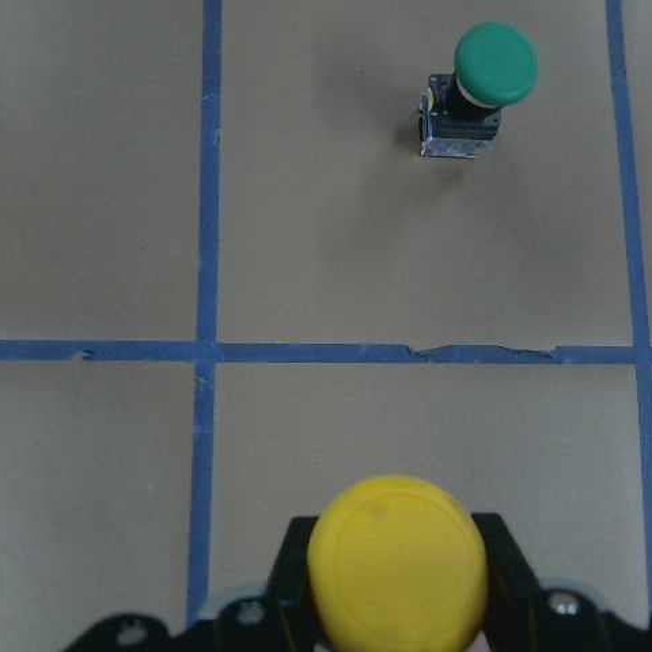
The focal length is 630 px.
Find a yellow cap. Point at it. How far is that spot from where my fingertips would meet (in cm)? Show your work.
Where the fingertips would meet: pixel (392, 553), depth: about 16.0 cm
Yellow cap: pixel (395, 550), depth: about 13.3 cm
Forward = object depth - fingertip depth = 13.3 - 16.0 = -2.7 cm
Right of the fingertips: about -0.1 cm
Down from the fingertips: about -1.0 cm
Straight-line distance = sqrt(forward^2 + right^2 + down^2) = sqrt((-2.7)^2 + (-0.1)^2 + (-1.0)^2) = 2.9 cm
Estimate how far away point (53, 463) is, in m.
0.302
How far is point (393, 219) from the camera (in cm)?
34.0
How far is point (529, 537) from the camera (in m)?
0.329
